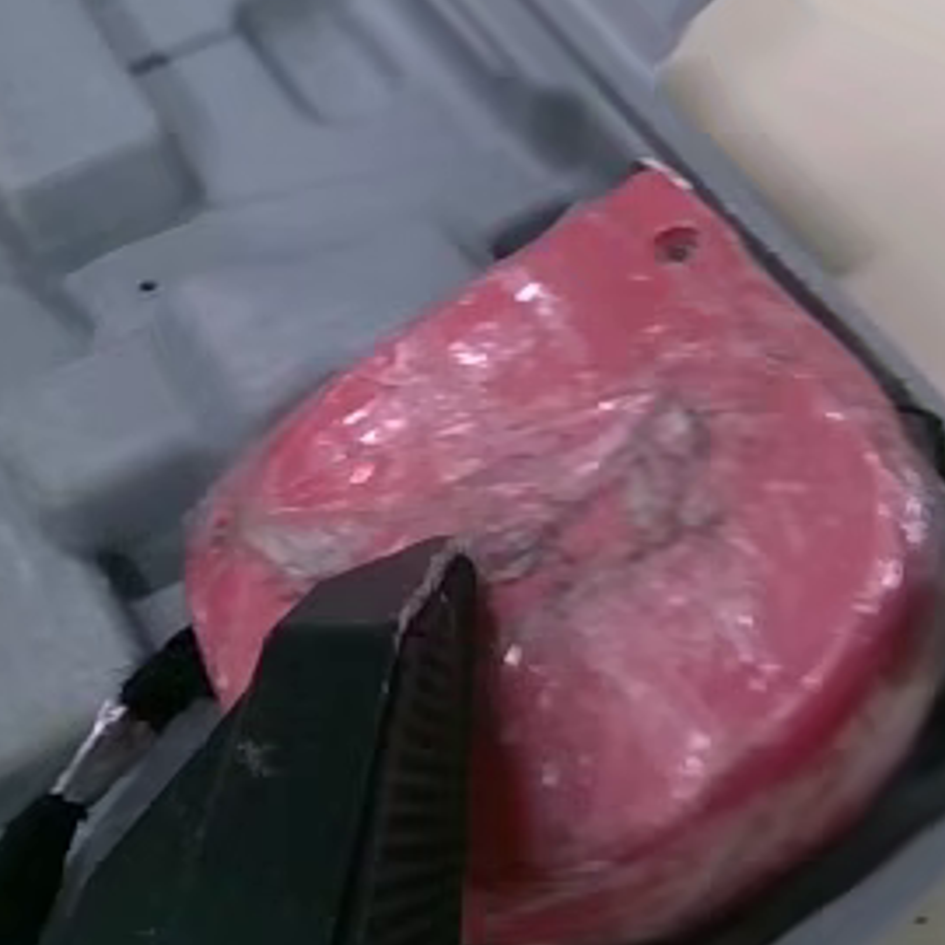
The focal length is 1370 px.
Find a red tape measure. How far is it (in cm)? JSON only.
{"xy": [600, 540], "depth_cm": 10.5}
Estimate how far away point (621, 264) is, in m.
0.122
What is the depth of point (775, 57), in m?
0.173
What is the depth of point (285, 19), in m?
0.164
